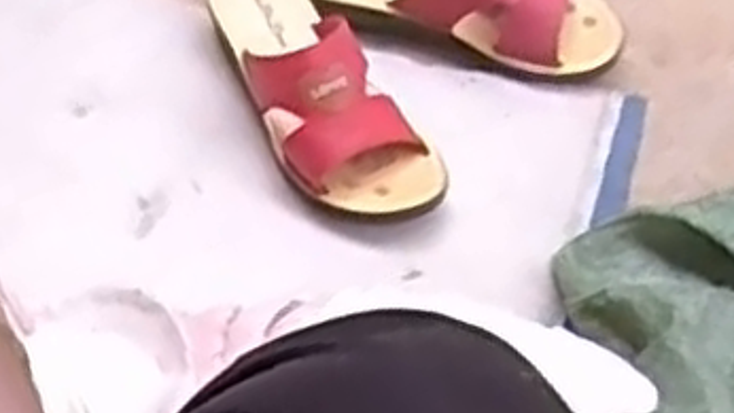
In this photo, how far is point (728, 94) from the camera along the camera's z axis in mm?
967

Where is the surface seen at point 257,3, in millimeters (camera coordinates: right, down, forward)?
(-74, -139, 959)

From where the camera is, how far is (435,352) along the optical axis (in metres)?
0.363

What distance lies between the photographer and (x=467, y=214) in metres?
0.894

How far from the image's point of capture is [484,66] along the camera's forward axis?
970 mm

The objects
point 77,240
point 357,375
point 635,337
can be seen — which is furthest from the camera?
point 77,240

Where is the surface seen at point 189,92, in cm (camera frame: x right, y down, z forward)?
(-12.2, -7.9, 96.8)

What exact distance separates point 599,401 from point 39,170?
0.422 metres

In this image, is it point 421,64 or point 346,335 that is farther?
point 421,64

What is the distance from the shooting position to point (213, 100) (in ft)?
3.171

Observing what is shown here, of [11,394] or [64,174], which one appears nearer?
[11,394]

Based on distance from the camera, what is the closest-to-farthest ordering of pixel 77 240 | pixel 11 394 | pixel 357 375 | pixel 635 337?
1. pixel 357 375
2. pixel 11 394
3. pixel 635 337
4. pixel 77 240

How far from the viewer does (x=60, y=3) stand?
1.009 m

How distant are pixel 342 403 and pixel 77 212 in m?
0.587

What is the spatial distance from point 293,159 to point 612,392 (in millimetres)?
290

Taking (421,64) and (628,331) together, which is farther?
(421,64)

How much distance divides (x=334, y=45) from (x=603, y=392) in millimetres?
302

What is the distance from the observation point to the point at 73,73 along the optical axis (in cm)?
97.1

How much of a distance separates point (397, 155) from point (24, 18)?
0.973 ft

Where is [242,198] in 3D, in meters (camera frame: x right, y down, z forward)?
(-0.082, -0.006, 0.925)

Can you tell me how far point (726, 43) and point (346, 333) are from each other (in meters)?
0.668

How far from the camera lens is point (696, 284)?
86.5cm

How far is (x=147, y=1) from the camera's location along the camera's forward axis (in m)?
1.012
